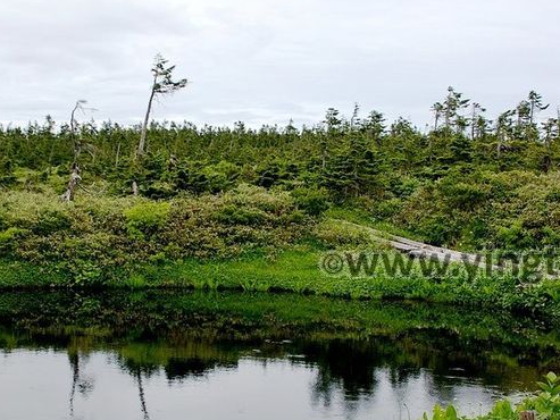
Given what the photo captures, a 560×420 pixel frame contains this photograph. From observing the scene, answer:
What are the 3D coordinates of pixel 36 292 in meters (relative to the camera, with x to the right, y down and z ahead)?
(-9.45, 3.20, 24.04)

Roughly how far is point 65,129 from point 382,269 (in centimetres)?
3461

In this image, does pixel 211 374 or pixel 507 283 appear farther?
pixel 507 283

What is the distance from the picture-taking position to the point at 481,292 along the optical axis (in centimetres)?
2260

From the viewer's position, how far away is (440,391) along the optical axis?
1318 centimetres

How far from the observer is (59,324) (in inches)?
746

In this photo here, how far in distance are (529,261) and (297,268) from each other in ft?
28.3

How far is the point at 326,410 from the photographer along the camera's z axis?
1174cm

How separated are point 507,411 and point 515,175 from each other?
2715 cm

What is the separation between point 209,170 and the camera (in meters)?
33.0

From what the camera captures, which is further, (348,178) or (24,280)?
(348,178)

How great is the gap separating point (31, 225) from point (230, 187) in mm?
10528

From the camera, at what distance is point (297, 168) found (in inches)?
1382

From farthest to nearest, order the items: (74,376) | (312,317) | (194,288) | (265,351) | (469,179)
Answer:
(469,179)
(194,288)
(312,317)
(265,351)
(74,376)

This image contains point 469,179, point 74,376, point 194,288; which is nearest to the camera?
point 74,376

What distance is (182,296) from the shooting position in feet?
78.7

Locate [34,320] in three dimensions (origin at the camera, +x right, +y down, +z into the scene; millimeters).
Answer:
(-7692, 3468, 19325)

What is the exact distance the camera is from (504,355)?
16.2 meters

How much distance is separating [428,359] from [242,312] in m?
7.47

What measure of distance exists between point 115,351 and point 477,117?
142ft

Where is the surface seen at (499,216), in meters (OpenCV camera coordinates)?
(9.56, 0.34, 29.39)

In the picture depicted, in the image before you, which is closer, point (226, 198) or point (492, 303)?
point (492, 303)

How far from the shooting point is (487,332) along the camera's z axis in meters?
18.8
